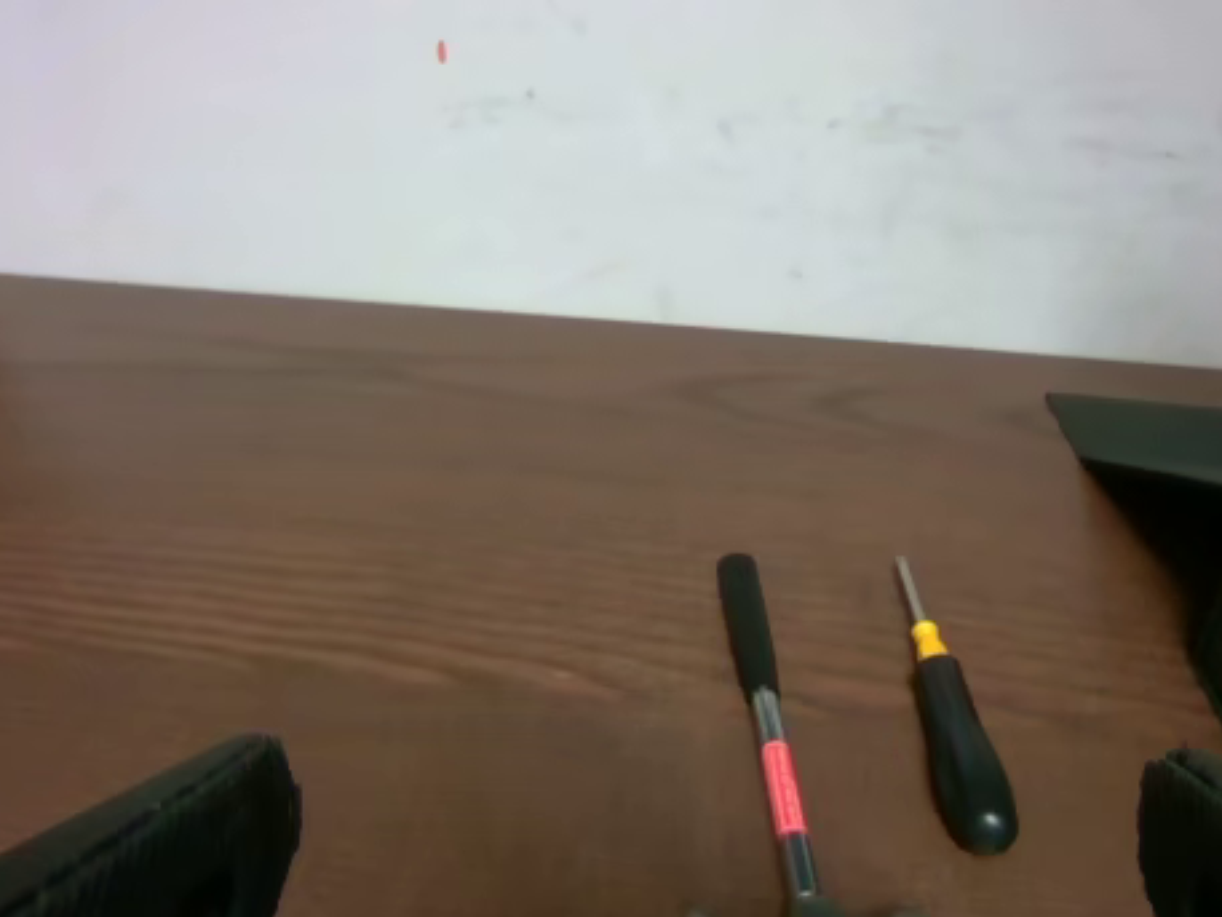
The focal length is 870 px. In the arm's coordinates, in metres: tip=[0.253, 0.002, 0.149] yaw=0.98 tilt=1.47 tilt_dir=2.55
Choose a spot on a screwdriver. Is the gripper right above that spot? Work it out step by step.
Screwdriver: pixel (969, 779)
Spot straight below the gripper: below the image
Gap right in the image ~ 0.089 m
Gap up in the image ~ 0.124 m
Image right, in the arm's axes = (cos(yaw), sin(yaw)) = (cos(0.98), sin(0.98)) = (0.557, 0.830)
Image up, in the arm's axes = (-sin(yaw), cos(yaw)) = (-0.830, 0.557)
Move = gap right * image right + gap up * image up = 0.089 * (0.557, 0.830) + 0.124 * (-0.830, 0.557) = (-0.053, 0.143) m
Goal = tip + move = (0.253, 0.002) + (-0.053, 0.143) = (0.200, 0.145) m
Distance to move = sqrt((-0.053)**2 + 0.143**2) = 0.153 m
Lined up (within 0.02 m)? 0.153 >= 0.02, so no
